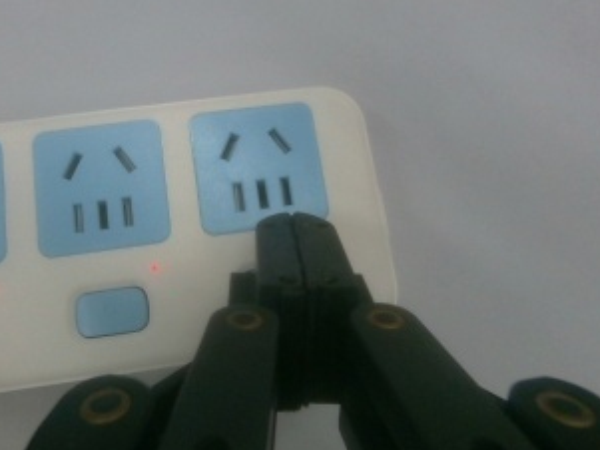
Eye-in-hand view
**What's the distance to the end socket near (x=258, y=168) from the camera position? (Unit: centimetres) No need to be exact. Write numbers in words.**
twelve centimetres

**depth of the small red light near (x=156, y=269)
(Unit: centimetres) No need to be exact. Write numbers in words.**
eleven centimetres

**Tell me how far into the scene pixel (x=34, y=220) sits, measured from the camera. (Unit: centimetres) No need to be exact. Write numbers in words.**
ten centimetres

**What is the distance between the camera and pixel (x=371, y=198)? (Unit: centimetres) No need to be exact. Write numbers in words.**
twelve centimetres

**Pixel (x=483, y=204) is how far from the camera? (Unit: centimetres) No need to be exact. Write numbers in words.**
sixteen centimetres

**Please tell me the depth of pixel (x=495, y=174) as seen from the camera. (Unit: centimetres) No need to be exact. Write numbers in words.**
sixteen centimetres

